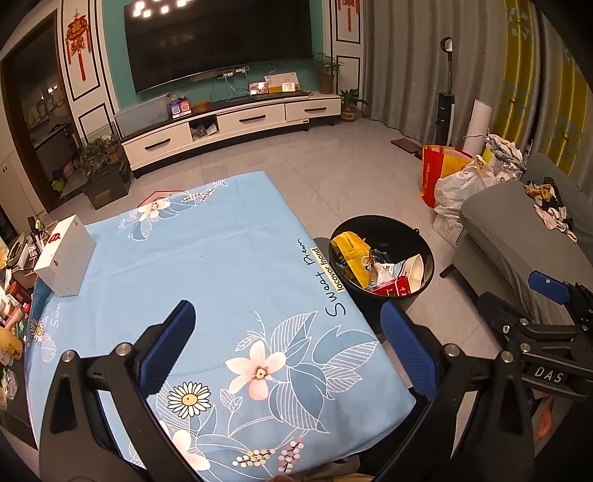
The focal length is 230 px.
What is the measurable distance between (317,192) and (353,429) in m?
1.210

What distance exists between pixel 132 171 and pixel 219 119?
903mm

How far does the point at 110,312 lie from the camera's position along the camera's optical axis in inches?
13.85

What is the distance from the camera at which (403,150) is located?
174.0 centimetres

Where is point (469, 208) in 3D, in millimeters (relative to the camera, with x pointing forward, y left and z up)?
(598, -635, 103)

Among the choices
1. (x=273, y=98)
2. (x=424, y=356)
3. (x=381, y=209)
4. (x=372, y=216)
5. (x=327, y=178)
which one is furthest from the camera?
(x=273, y=98)

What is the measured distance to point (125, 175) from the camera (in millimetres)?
1484

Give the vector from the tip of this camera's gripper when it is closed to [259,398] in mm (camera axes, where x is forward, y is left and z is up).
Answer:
(131, 39, -190)

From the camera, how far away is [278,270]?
41.7 centimetres

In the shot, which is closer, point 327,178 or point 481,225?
point 481,225

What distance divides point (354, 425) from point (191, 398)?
23.7 cm

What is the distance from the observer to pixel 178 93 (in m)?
1.557

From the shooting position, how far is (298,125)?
79.48 inches

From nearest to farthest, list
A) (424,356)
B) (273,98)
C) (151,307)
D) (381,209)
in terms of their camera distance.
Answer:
1. (424,356)
2. (151,307)
3. (381,209)
4. (273,98)

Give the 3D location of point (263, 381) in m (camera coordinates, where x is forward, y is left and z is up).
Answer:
(0.280, 0.034, -0.205)

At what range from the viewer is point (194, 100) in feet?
5.476

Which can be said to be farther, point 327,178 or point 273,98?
point 273,98

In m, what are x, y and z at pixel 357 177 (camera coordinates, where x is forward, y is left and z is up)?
(1.414, -0.461, 0.402)

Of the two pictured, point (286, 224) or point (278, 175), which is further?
point (278, 175)

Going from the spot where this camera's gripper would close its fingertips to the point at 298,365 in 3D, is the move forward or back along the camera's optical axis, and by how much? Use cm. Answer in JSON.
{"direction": "forward", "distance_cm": 16.5}

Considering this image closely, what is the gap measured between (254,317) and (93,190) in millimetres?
1872

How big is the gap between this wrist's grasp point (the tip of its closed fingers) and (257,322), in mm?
244

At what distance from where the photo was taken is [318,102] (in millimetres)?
1875

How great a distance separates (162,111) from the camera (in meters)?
1.454

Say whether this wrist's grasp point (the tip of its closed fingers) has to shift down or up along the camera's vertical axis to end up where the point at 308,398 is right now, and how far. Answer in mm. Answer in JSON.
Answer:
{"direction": "down", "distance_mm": 187}

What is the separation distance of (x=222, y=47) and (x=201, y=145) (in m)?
0.934

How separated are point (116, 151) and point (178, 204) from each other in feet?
5.348
